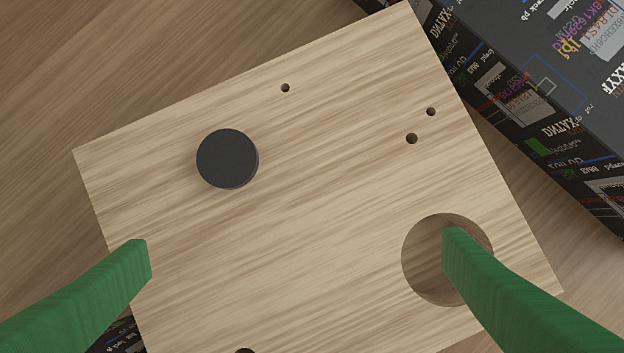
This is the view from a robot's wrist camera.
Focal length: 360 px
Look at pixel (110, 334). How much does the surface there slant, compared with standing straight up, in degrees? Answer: 0 deg.
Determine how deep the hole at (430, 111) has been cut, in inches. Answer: 0.3 inches.
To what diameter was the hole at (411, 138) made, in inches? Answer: 0.2 inches.
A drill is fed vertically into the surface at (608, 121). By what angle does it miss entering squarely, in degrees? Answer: 0 deg.
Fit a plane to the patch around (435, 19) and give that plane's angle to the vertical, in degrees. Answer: 0 deg.
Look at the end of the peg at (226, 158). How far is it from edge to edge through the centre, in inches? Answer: 1.0 inches.
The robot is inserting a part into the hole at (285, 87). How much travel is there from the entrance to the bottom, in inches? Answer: 0.3 inches.
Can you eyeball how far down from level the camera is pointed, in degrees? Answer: 83 deg.
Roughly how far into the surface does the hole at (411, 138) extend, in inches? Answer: 0.4 inches.
